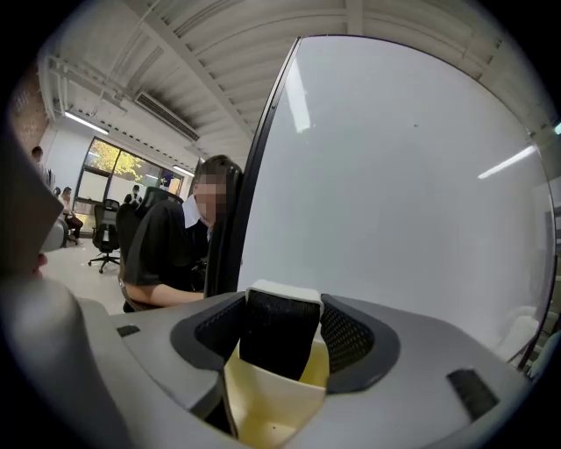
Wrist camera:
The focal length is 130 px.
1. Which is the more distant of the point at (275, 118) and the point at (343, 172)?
The point at (275, 118)
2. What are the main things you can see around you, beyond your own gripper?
Whiteboard, people, office chairs, windows, ceiling lights
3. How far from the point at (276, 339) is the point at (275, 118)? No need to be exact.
25 centimetres
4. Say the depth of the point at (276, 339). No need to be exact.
8 centimetres
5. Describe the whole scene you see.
I see an indoor, office-like room through a wide, curved lens, with a large blank whiteboard filling much of the right side. On the left, a person in a dark short-sleeved top sits near the board, with office chairs, other people and windows behind. My gripper is at the bottom, with a black and white block-like object at its centre.
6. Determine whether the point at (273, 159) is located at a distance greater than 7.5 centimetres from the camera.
Yes
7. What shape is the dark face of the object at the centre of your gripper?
Roughly rectangular
